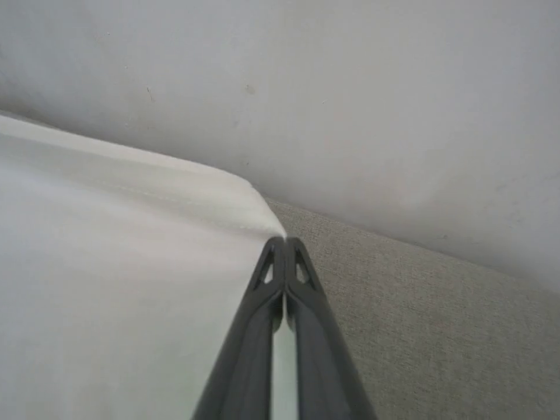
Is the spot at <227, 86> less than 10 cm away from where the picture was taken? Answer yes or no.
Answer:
no
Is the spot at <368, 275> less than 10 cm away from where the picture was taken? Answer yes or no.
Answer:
no
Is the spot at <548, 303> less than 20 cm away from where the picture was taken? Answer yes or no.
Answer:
no
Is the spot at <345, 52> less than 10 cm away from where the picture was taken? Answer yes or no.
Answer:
no
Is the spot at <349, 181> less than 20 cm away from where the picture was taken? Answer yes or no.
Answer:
no
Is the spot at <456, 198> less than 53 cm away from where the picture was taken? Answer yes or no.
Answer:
yes
